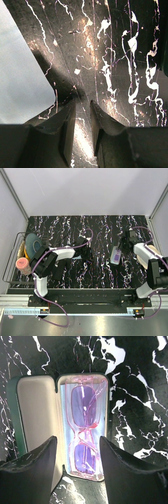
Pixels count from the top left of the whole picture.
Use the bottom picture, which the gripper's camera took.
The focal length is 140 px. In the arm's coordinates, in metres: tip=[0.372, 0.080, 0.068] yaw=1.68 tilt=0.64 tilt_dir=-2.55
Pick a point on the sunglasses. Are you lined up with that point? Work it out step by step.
Sunglasses: pixel (84, 435)
Spot straight below the gripper: (90, 425)
Offset right in the picture: about -0.008 m
Offset up in the picture: about -0.018 m
Picture right, in the arm's axes = (cos(yaw), sin(yaw)) = (cos(1.68), sin(1.68)) = (-0.109, 0.994)
Picture up, in the arm's axes = (-sin(yaw), cos(yaw)) = (-0.994, -0.109)
Move = offset right * picture right + offset up * picture up = -0.008 * (-0.109, 0.994) + (-0.018) * (-0.994, -0.109) = (0.019, -0.006) m
New position = tip + move = (0.372, 0.080) + (0.019, -0.006) = (0.391, 0.074) m
Length of the move = sqrt(0.019^2 + (-0.006)^2) = 0.01992 m
Lined up (within 0.02 m)? 0.01992 < 0.02, so yes
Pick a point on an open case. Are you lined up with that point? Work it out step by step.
Open case: pixel (34, 411)
Spot straight below the gripper: (90, 425)
Offset right in the picture: about -0.053 m
Offset up in the picture: about 0.028 m
Picture right, in the arm's axes = (cos(yaw), sin(yaw)) = (cos(1.68), sin(1.68)) = (-0.109, 0.994)
Picture up, in the arm's axes = (-sin(yaw), cos(yaw)) = (-0.994, -0.109)
Move = offset right * picture right + offset up * picture up = -0.053 * (-0.109, 0.994) + 0.028 * (-0.994, -0.109) = (-0.022, -0.056) m
New position = tip + move = (0.372, 0.080) + (-0.022, -0.056) = (0.350, 0.024) m
Length of the move = sqrt((-0.022)^2 + (-0.056)^2) = 0.060 m
Lined up (within 0.02 m)? 0.060 >= 0.02, so no
